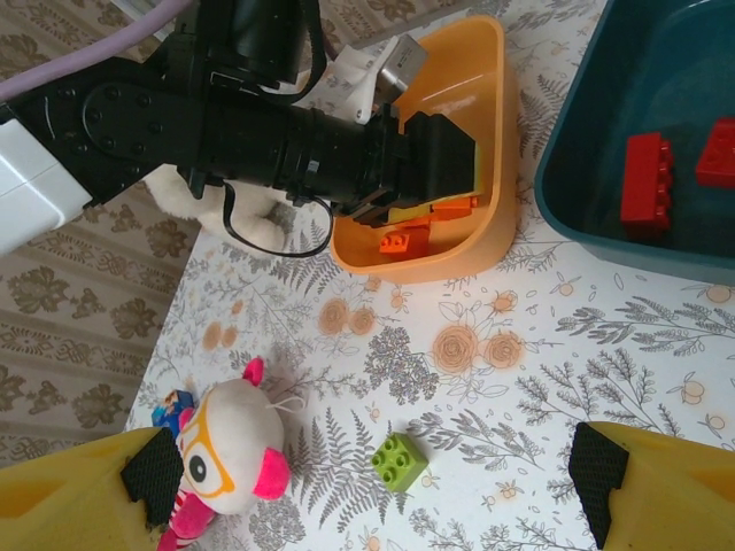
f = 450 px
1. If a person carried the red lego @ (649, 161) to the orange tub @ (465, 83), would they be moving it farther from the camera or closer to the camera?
farther
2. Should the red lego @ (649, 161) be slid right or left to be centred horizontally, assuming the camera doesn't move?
left
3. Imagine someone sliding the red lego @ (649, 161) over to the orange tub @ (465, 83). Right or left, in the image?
left
